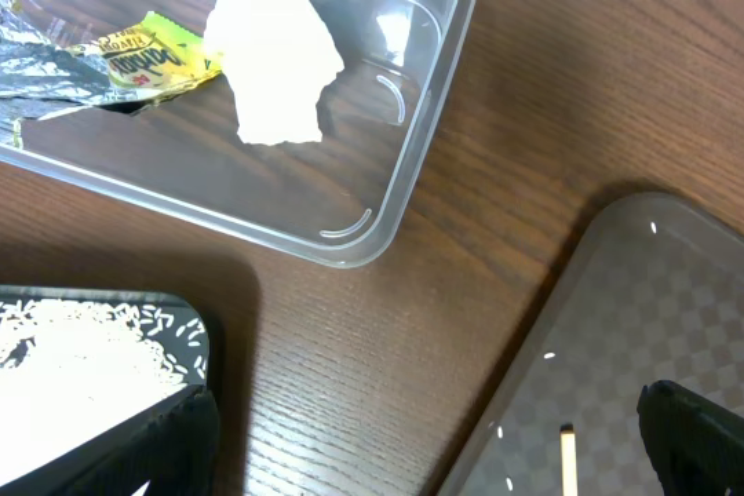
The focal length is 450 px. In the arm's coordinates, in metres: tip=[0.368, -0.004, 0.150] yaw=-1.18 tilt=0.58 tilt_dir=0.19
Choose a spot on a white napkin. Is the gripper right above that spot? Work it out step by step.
White napkin: at (266, 35)
Going straight down, the gripper lands at: (392, 339)
Error right in the picture ≈ -0.067 m
Error up in the picture ≈ 0.153 m
Picture right, in the arm's axes = (cos(yaw), sin(yaw)) = (cos(-1.18), sin(-1.18)) = (0.381, -0.925)
Picture up, in the arm's axes = (-sin(yaw), cos(yaw)) = (0.925, 0.381)
Move = error right · picture right + error up · picture up = -0.067 · (0.381, -0.925) + 0.153 · (0.925, 0.381) = (0.116, 0.120) m
New position = tip + move = (0.368, -0.004) + (0.116, 0.120) = (0.484, 0.116) m
Length of the move = √(0.116² + 0.120²) = 0.167 m
Lined up (within 0.02 m)? 0.167 ≥ 0.02, so no
